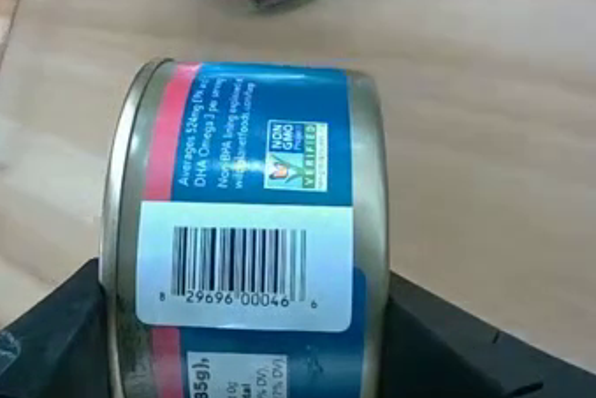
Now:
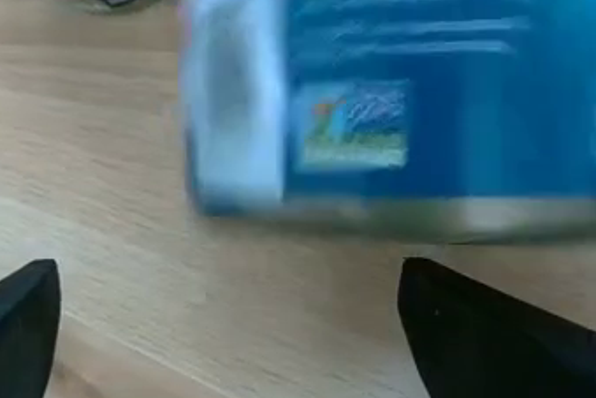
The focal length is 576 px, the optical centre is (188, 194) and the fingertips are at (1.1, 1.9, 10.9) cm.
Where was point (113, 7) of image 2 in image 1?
[260, 8]
